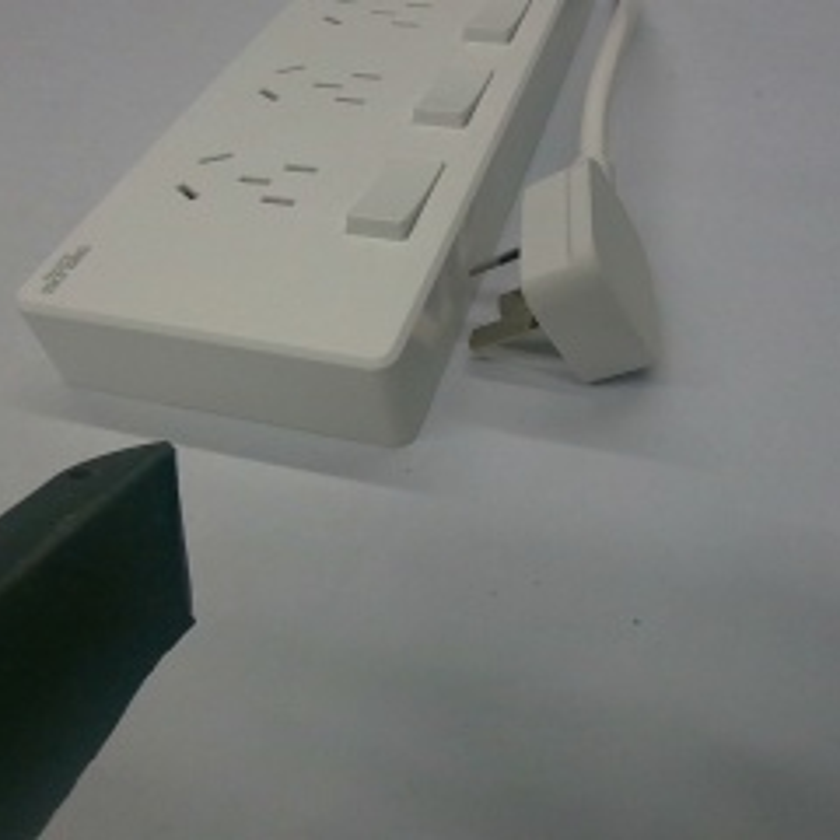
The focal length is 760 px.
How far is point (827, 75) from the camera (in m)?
0.24
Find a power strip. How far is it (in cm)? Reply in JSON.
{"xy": [302, 194], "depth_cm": 17.5}
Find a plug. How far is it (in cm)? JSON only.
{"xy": [586, 278], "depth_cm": 14.1}
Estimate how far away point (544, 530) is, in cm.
14.5
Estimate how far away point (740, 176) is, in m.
0.21
